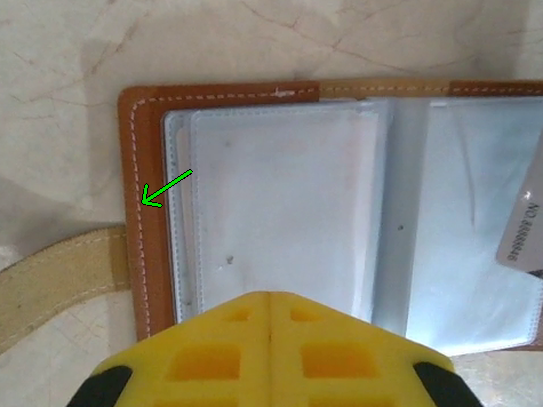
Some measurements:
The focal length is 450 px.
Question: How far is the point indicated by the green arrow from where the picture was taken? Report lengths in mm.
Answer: 127 mm

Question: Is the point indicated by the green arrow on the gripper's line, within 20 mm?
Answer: no

